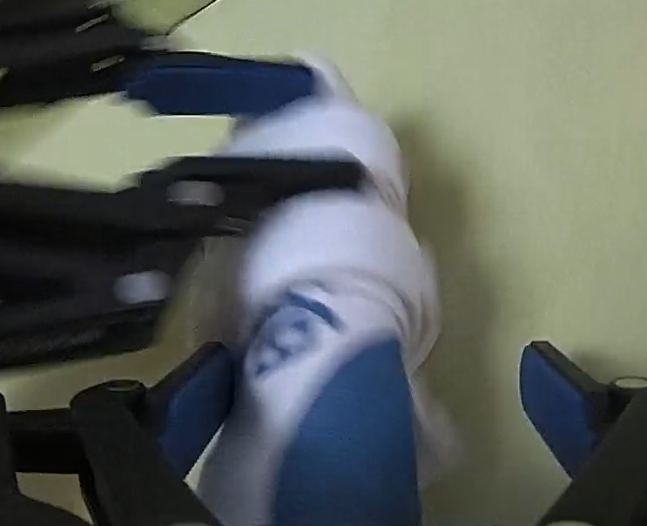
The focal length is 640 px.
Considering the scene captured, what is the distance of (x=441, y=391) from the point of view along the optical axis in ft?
0.854

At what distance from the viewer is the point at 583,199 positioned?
27.5 centimetres

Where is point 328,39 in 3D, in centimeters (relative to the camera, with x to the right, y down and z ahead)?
(0.2, -16.6, 47.4)

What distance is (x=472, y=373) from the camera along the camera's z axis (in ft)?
0.848

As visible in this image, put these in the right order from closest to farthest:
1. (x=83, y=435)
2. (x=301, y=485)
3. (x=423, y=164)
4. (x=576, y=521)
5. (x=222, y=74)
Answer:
(x=576, y=521)
(x=83, y=435)
(x=301, y=485)
(x=222, y=74)
(x=423, y=164)

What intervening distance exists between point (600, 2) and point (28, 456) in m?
0.381

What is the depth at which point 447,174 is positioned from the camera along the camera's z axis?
329 millimetres

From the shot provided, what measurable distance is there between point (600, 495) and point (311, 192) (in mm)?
117

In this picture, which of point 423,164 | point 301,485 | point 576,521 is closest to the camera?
point 576,521

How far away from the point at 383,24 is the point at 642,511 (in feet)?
1.410

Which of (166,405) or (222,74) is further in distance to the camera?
(222,74)

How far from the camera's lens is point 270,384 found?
0.125 m

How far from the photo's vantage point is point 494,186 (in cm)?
30.8

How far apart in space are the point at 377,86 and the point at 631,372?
252 mm

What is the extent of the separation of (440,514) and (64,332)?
0.497ft

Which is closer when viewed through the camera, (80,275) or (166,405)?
(166,405)

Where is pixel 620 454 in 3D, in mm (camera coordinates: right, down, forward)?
(37, 25, 75)

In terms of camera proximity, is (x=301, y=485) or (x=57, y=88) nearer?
(x=301, y=485)

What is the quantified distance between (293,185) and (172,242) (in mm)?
35

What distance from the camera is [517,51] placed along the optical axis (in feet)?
1.174

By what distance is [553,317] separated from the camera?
0.825 feet

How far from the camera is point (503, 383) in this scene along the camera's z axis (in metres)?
0.248

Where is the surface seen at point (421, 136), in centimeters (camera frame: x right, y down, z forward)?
(5.3, -7.0, 35.7)
